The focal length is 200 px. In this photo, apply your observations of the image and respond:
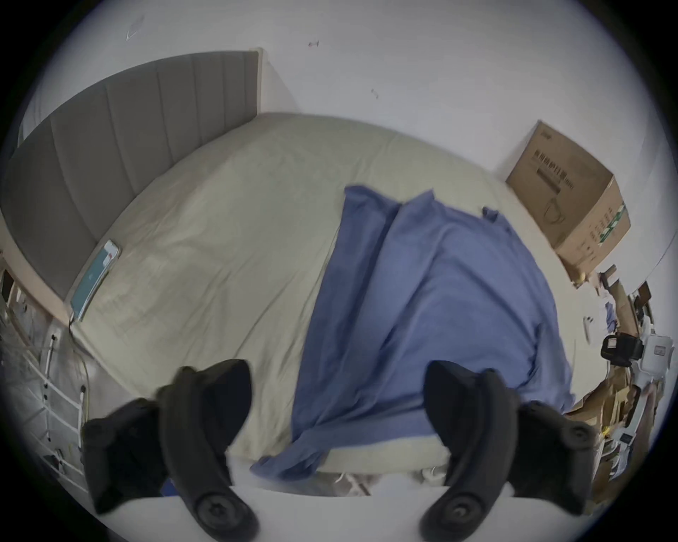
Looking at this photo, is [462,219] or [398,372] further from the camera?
[462,219]

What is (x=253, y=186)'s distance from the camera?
14.30 inches

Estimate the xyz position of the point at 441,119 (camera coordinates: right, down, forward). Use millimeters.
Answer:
(513, -765, 727)

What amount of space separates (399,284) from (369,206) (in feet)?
0.550

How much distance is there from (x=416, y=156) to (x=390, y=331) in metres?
0.671

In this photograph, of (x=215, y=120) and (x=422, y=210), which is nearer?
(x=422, y=210)

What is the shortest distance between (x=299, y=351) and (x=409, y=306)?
0.504 feet

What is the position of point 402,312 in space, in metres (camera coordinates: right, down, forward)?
(0.083, 0.054, 0.254)

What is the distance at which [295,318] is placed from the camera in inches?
9.04

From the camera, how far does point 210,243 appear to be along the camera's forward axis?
26.8 cm

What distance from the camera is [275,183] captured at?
0.377 meters

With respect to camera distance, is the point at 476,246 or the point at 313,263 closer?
the point at 313,263

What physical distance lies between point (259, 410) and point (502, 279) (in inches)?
18.34

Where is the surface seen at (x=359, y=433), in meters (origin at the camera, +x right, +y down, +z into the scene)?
(0.021, 0.167, 0.164)

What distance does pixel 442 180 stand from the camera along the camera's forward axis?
54.5 cm

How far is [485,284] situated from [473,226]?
0.559ft

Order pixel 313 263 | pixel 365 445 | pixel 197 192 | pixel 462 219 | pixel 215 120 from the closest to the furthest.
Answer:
1. pixel 365 445
2. pixel 313 263
3. pixel 197 192
4. pixel 462 219
5. pixel 215 120

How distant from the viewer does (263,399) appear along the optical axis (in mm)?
171

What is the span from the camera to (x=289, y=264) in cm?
27.0

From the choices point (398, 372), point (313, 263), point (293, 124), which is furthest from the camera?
point (293, 124)

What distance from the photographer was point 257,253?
0.272m

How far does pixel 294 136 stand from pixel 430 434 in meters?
0.797

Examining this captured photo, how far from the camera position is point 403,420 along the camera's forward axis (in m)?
0.176
